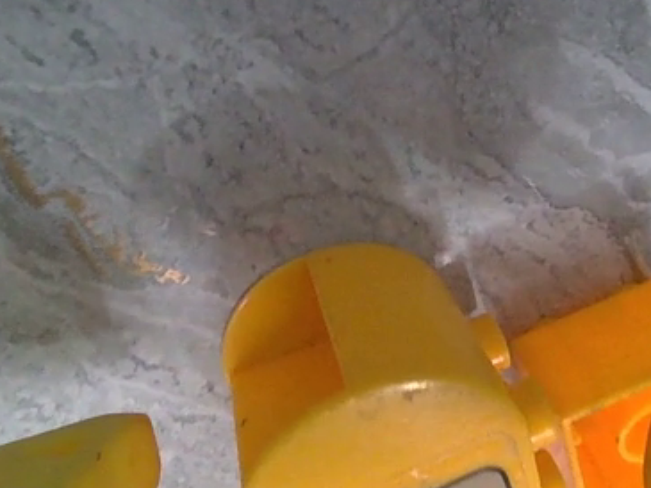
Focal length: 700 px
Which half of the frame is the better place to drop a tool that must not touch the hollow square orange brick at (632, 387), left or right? Left.
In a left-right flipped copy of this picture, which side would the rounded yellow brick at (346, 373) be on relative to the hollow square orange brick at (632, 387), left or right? Right.
